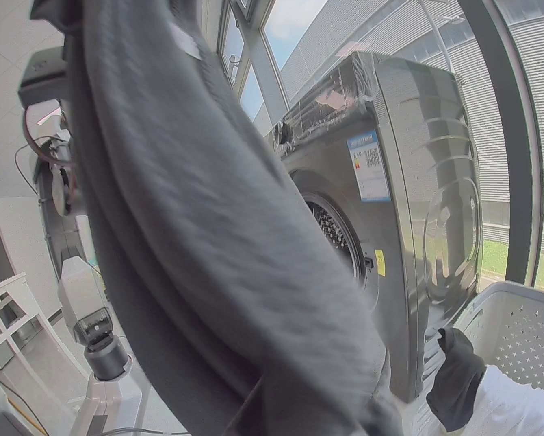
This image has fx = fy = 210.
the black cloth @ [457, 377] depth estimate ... 187 mm
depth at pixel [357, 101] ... 277 mm
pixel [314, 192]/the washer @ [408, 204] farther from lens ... pixel [314, 192]
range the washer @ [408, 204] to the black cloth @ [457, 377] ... 293 mm
